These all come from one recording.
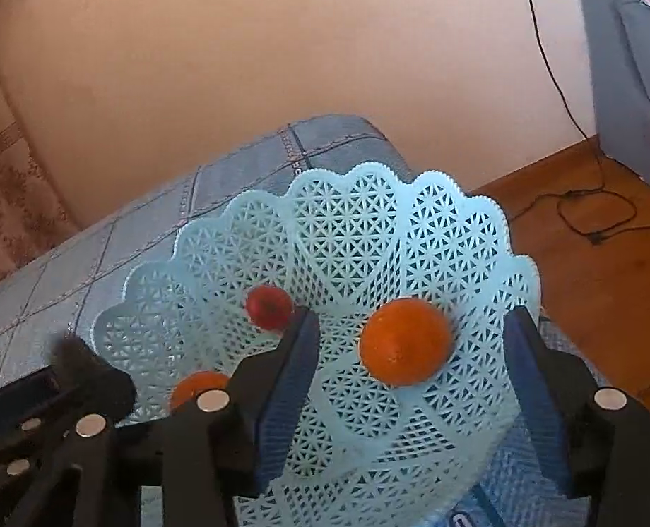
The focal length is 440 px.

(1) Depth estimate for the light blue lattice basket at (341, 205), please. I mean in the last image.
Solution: 24.8 cm
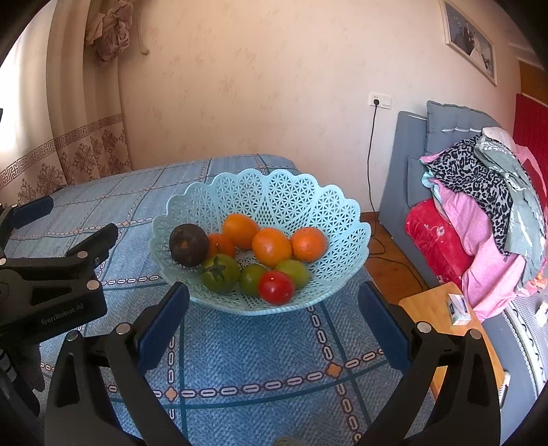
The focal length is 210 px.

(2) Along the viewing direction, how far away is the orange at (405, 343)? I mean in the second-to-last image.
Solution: 16.8 cm
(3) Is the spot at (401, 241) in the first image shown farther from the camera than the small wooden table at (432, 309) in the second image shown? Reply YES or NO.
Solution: NO
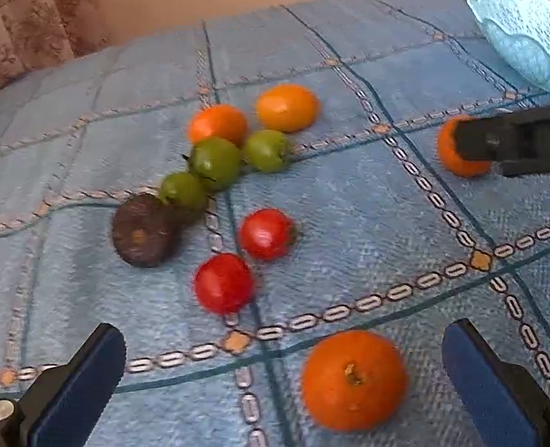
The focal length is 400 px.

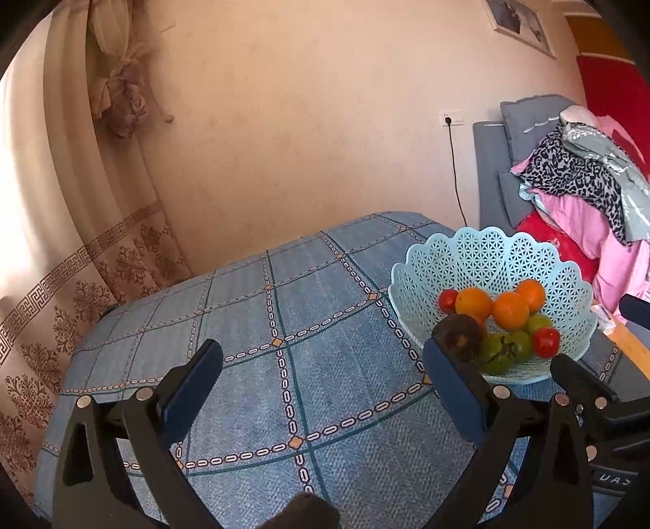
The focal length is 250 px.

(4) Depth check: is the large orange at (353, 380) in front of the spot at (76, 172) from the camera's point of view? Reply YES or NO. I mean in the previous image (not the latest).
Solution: YES
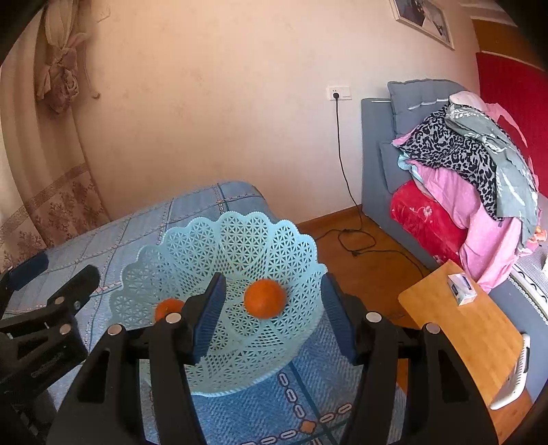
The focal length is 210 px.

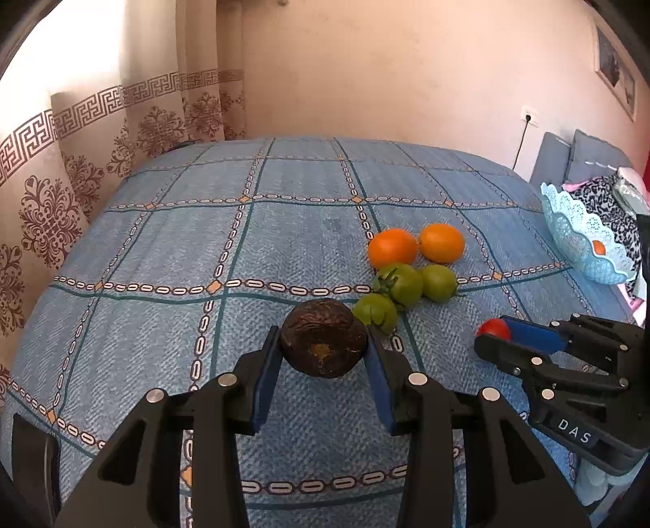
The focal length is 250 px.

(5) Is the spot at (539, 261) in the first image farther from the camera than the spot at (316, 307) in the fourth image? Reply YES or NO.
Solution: YES
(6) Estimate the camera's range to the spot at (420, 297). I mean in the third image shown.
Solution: 17.4 cm
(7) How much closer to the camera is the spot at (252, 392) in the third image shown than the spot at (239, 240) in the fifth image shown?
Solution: 10.8 cm
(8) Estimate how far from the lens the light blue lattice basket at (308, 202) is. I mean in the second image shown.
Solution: 27.1 cm
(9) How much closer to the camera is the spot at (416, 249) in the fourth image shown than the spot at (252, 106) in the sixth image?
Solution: 64.5 cm
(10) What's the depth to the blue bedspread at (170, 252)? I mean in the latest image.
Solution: 19.6 cm
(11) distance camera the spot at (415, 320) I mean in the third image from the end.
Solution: 21.5 cm
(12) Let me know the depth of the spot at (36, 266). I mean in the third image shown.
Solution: 21.4 cm
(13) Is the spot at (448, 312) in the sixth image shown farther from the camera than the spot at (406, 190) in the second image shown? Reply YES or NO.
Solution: NO
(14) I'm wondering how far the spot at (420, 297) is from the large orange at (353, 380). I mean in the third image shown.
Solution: 6.8 cm
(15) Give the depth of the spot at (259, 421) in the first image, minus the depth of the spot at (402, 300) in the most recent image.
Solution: -7.5 cm
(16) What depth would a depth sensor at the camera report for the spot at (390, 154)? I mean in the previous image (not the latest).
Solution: 108.2 cm
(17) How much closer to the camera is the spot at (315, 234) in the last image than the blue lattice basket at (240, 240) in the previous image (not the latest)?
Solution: 3.6 cm
